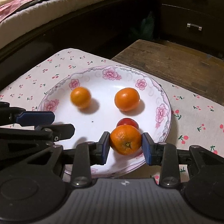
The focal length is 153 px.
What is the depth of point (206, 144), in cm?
18.0
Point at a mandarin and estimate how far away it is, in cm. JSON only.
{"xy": [126, 139], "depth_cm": 13.5}
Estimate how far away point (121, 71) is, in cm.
25.2
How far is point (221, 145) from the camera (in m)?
0.174
